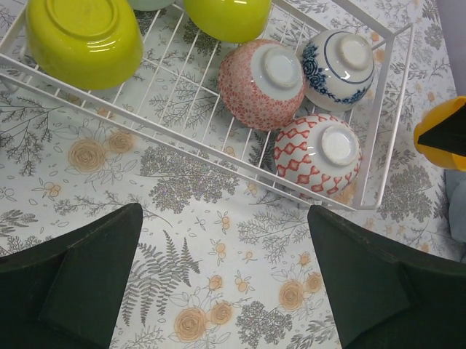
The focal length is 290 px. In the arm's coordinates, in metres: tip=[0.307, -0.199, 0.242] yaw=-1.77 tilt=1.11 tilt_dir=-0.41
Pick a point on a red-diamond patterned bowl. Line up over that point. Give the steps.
Red-diamond patterned bowl: pixel (318, 154)
Where the gripper would land: (156, 222)
Error right in the picture ~ 0.162 m
Error up in the picture ~ 0.078 m
Picture right, in the arm's axes = (cos(yaw), sin(yaw)) = (cos(-1.77), sin(-1.77)) = (-0.198, -0.980)
Picture up, in the arm's axes = (-sin(yaw), cos(yaw)) = (0.980, -0.198)
Move = error right * picture right + error up * picture up = 0.162 * (-0.198, -0.980) + 0.078 * (0.980, -0.198) = (0.044, -0.174) m
Target = tip + move = (0.307, -0.199) + (0.044, -0.174) = (0.351, -0.373) m
Distance to move = sqrt(0.044**2 + (-0.174)**2) = 0.179 m
Lined up already (within 0.02 m)? 0.179 >= 0.02, so no
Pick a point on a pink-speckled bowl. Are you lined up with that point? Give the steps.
Pink-speckled bowl: pixel (261, 83)
Where the gripper would land: (156, 222)
Error right in the picture ~ 0.091 m
Error up in the picture ~ 0.152 m
Picture right, in the arm's axes = (cos(yaw), sin(yaw)) = (cos(-1.77), sin(-1.77)) = (-0.198, -0.980)
Picture up, in the arm's axes = (-sin(yaw), cos(yaw)) = (0.980, -0.198)
Move = error right * picture right + error up * picture up = 0.091 * (-0.198, -0.980) + 0.152 * (0.980, -0.198) = (0.131, -0.119) m
Target = tip + move = (0.307, -0.199) + (0.131, -0.119) = (0.438, -0.318) m
Distance to move = sqrt(0.131**2 + (-0.119)**2) = 0.177 m
Lined up (within 0.02 m)? 0.177 >= 0.02, so no
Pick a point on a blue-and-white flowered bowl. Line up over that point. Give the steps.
Blue-and-white flowered bowl: pixel (338, 69)
Where the gripper would land: (156, 222)
Error right in the picture ~ 0.200 m
Error up in the picture ~ 0.192 m
Picture right, in the arm's axes = (cos(yaw), sin(yaw)) = (cos(-1.77), sin(-1.77)) = (-0.198, -0.980)
Picture up, in the arm's axes = (-sin(yaw), cos(yaw)) = (0.980, -0.198)
Move = error right * picture right + error up * picture up = 0.200 * (-0.198, -0.980) + 0.192 * (0.980, -0.198) = (0.149, -0.234) m
Target = tip + move = (0.307, -0.199) + (0.149, -0.234) = (0.456, -0.433) m
Distance to move = sqrt(0.149**2 + (-0.234)**2) = 0.277 m
Lined up already (within 0.02 m)? 0.277 >= 0.02, so no
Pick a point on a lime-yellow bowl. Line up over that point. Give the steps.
Lime-yellow bowl: pixel (84, 40)
Where the gripper would land: (156, 222)
Error right in the picture ~ -0.088 m
Error up in the picture ~ 0.159 m
Picture right, in the arm's axes = (cos(yaw), sin(yaw)) = (cos(-1.77), sin(-1.77)) = (-0.198, -0.980)
Picture up, in the arm's axes = (-sin(yaw), cos(yaw)) = (0.980, -0.198)
Move = error right * picture right + error up * picture up = -0.088 * (-0.198, -0.980) + 0.159 * (0.980, -0.198) = (0.173, 0.055) m
Target = tip + move = (0.307, -0.199) + (0.173, 0.055) = (0.480, -0.144) m
Distance to move = sqrt(0.173**2 + 0.055**2) = 0.182 m
Lined up already (within 0.02 m)? 0.182 >= 0.02, so no
